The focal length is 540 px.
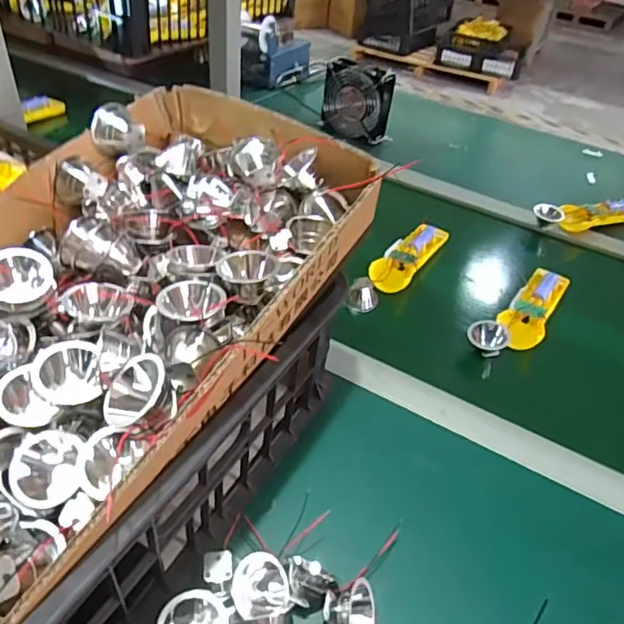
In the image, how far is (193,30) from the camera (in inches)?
40.53

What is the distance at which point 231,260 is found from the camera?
0.378 metres

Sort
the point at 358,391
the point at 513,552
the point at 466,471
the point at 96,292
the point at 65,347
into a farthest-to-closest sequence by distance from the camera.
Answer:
1. the point at 358,391
2. the point at 466,471
3. the point at 513,552
4. the point at 96,292
5. the point at 65,347

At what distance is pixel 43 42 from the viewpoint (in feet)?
3.627

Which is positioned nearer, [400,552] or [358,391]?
[400,552]

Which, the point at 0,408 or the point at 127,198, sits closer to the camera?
the point at 0,408

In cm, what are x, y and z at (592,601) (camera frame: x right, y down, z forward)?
(21.0, 21.6, 40.2)

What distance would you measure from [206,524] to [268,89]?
36.00 inches

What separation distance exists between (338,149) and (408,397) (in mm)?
254

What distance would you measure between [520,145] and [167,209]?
865 mm

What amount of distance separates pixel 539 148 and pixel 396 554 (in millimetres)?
882

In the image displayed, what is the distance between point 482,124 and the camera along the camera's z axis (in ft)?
3.544

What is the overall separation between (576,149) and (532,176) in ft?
0.347

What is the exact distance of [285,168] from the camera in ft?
1.436

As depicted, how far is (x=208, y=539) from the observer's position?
1.315ft

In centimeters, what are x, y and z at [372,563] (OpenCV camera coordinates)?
(4.7, 19.8, 41.9)

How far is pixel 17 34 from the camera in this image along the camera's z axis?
3.577 ft

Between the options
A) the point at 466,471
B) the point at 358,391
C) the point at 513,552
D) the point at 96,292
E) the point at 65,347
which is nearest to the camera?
the point at 65,347

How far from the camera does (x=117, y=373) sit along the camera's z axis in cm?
31.8

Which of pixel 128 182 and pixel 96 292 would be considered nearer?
pixel 96 292

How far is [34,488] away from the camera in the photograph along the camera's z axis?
32.1 cm

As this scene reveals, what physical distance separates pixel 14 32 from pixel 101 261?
38.55 inches

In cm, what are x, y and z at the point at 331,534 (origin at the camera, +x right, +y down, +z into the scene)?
(1.5, 18.1, 43.4)
